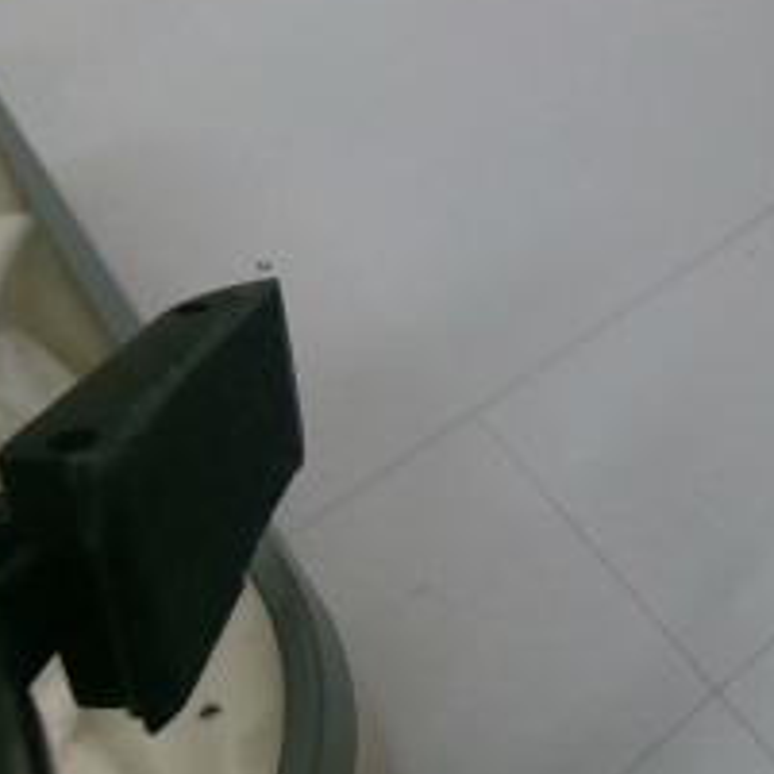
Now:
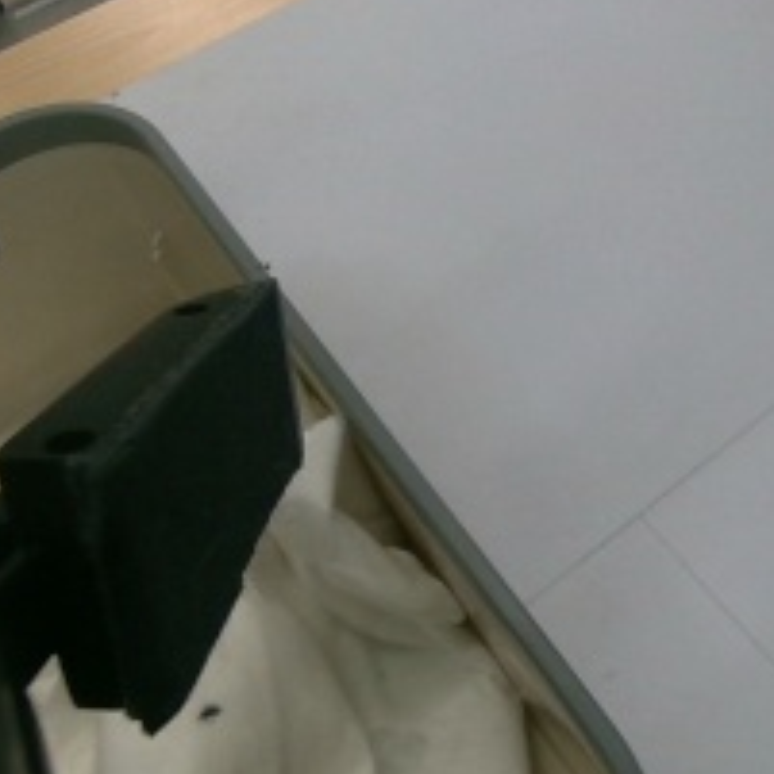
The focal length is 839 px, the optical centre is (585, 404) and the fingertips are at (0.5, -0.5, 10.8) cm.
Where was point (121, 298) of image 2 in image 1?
out of view
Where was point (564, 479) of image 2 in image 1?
[390, 371]
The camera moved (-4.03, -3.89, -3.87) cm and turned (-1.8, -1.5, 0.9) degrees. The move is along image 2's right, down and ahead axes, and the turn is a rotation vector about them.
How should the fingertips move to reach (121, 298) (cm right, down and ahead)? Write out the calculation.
Same point in image 1: out of view, so can't triangulate
Depth ≈ 28.2 cm
Right of the camera = (x - centre x) × depth / focal length = (121 - 585) × 28.2 / 839 = -15.6 cm
Down from the camera = (y - centre y) × depth / focal length = (298 - 404) × 28.2 / 839 = -3.6 cm
From the fingertips = (right, down, depth) - fingertips = (-15.6, -3.6, 28.2) - (0.5, -0.5, 10.8) = (-16.1, -3.1, 17.4) cm
Between the fingers? no
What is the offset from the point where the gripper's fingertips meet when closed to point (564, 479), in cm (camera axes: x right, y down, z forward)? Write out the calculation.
Same point in image 1: (390, 371)
Lens distortion: small
With the camera's turn undone = (390, 371) rotated by (1.8, 1.5, -0.9) degrees = (412, 348)
Disparity in x = 412 - 564 = -152 px
Pixels from centre = 412 - 585 = -173 px
Depth = (focal length × move right - pixels from centre × move ahead) / disparity = (839 × (-4.03) - (-173) × (-3.87)) / (-152) = (-3381.17 - 669.51) / (-152) = -4050.68 / (-152) = 26.6 cm
Right of the camera = (x - centre x) × depth / focal length = (564 - 585) × 26.6 / 839 = -0.7 cm
Down from the camera = (y - centre y) × depth / focal length = (479 - 404) × 26.6 / 839 = 2.4 cm
From the fingertips = (right, down, depth) - fingertips = (-0.7, 2.4, 26.6) - (0.5, -0.5, 10.8) = (-1.2, 2.9, 15.8) cm
Between the fingers? no
